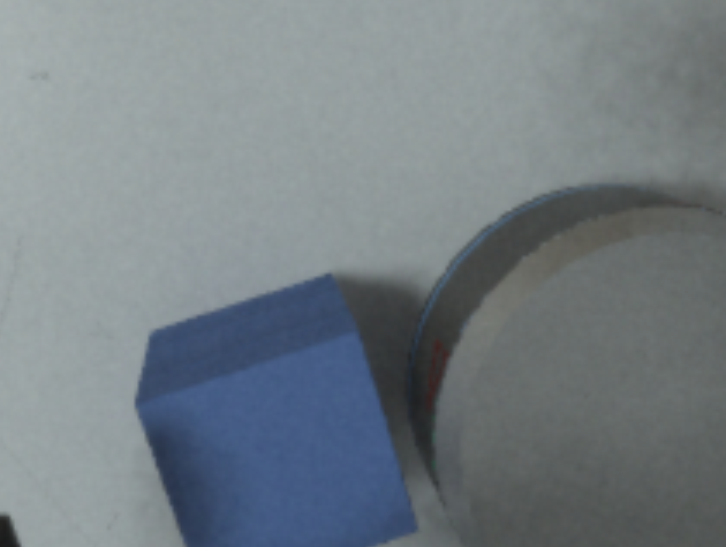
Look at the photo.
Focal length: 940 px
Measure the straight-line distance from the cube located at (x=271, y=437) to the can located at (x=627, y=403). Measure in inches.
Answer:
2.6 inches
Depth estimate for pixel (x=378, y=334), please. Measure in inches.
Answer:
8.0 inches
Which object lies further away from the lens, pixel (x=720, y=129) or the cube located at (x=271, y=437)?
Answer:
Pixel (x=720, y=129)
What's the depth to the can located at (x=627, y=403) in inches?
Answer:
6.9 inches
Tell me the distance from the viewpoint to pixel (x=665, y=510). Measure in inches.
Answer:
7.2 inches
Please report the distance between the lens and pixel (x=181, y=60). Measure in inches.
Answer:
7.2 inches
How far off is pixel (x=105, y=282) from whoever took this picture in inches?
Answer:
7.5 inches
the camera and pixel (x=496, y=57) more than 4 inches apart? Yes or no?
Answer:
Yes
